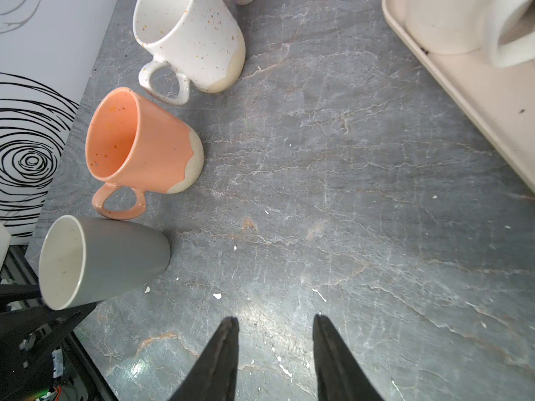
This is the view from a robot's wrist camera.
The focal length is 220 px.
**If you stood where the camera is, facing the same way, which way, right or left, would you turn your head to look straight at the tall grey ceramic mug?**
left

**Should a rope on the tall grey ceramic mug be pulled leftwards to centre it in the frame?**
no

